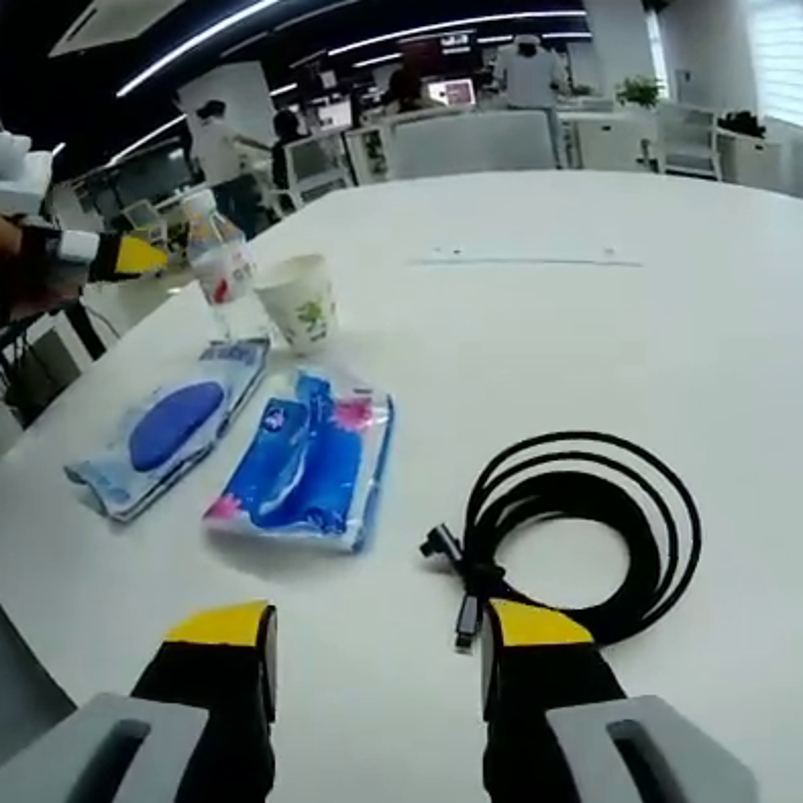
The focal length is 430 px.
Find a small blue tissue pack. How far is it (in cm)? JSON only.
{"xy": [168, 435], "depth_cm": 34.6}
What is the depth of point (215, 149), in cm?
298.5
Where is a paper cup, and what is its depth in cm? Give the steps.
Pixel: (294, 288)
Opposite edges: (269, 315), (331, 295)
Span in pixels = √((331 − 269)² + (315 − 295)²) = 65 px
Actual span ≈ 5.9 cm
Depth = focal length × actual span ÷ span in pixels = 430 × 5.9 ÷ 65 = 39.0 cm
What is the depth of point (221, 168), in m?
3.109
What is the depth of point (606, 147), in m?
2.192
